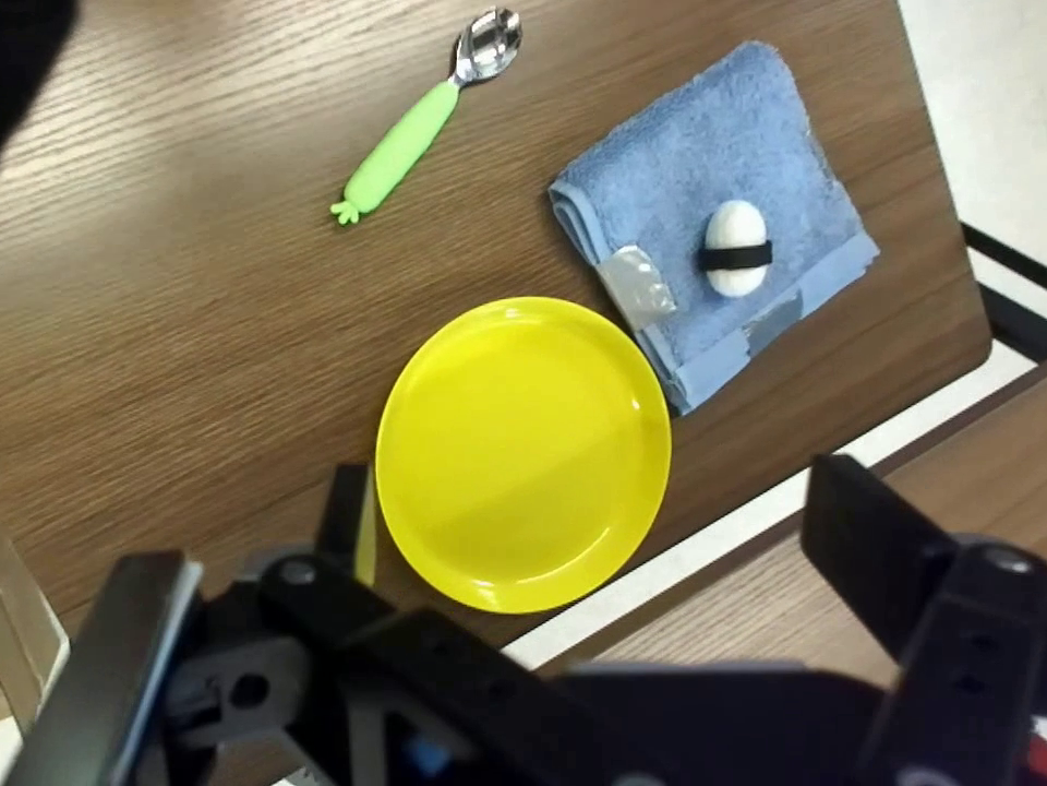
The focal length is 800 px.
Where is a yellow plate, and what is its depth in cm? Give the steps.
Position in the image: (524, 438)
Edge pixels: (509, 613), (535, 298)
Size in the image = √((535 - 509)² + (613 - 298)²) = 316 px
True size ≈ 18.7 cm
Distance = focal length · true size / size in the image = 800 · 18.7 / 316 = 47.3 cm
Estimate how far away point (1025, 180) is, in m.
1.47
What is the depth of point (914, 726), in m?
0.08
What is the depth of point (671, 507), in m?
0.52
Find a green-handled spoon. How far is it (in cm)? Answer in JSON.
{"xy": [490, 42], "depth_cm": 43.7}
